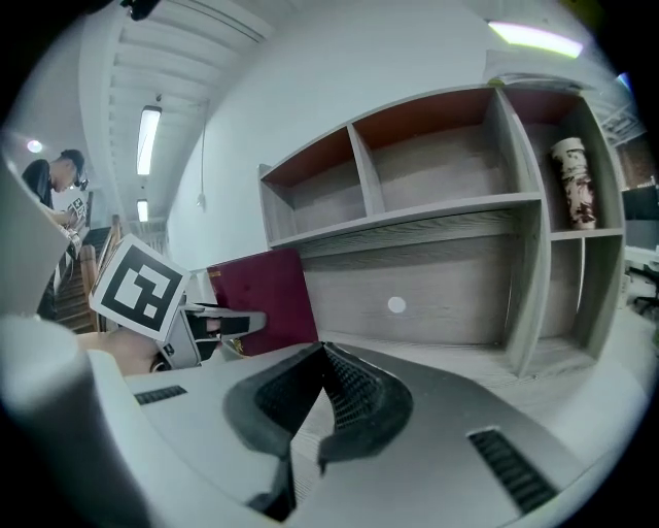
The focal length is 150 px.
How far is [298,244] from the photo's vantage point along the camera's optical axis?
20.35 inches

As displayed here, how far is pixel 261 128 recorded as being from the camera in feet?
1.790

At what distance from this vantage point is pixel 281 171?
15.51 inches

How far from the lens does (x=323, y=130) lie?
16.11 inches

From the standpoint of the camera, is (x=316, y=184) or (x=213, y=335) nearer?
(x=213, y=335)

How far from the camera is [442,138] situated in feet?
0.838

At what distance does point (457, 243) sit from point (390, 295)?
0.212 m

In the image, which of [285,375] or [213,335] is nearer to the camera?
[285,375]

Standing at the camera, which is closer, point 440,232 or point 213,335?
point 213,335

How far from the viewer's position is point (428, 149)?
28.0 cm

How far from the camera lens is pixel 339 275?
47.4cm

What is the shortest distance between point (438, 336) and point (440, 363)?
7.9 centimetres

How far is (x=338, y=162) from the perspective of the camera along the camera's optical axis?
1.282 feet

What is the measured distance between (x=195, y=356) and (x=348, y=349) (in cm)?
14.5

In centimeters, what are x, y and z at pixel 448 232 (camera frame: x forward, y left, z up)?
(28.8, -26.2, 7.2)

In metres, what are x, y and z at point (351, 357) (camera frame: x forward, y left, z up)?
(0.087, -0.014, -0.056)

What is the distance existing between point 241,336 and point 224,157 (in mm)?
1069

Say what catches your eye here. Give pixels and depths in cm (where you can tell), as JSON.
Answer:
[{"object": "patterned cylinder", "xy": [571, 187]}, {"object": "book", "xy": [263, 304], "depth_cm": 20.1}]
